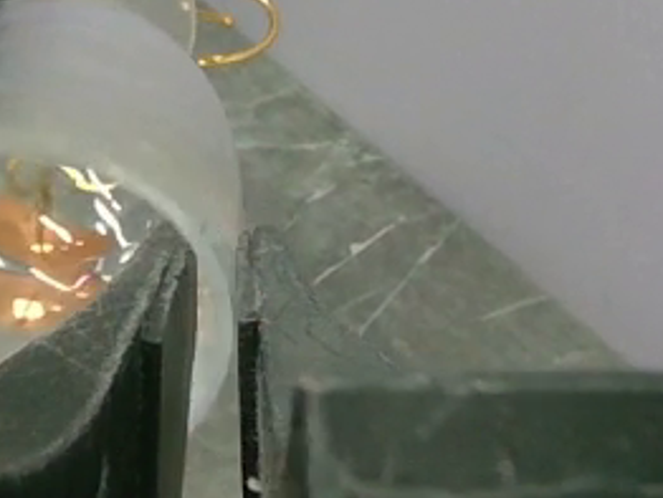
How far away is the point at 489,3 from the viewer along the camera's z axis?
0.70 meters

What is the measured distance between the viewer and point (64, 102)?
0.16 m

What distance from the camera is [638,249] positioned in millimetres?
722

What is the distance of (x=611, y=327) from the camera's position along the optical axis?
788 mm

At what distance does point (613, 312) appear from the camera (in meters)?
0.78

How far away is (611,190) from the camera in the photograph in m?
0.71

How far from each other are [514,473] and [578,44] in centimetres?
66.3

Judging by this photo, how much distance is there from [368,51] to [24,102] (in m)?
0.68

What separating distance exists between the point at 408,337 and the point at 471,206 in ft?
0.43

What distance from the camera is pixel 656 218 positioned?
698mm

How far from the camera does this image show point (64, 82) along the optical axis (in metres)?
0.16

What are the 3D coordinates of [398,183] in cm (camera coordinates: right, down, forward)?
(5.6, -5.7, 84.8)

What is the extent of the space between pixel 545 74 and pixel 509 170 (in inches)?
3.87

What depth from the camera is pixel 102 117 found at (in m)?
0.16

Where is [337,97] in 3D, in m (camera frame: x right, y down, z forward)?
(0.005, -0.134, 0.873)

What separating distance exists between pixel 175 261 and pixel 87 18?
0.251ft

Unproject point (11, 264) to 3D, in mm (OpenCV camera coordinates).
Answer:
(-57, 3, 174)
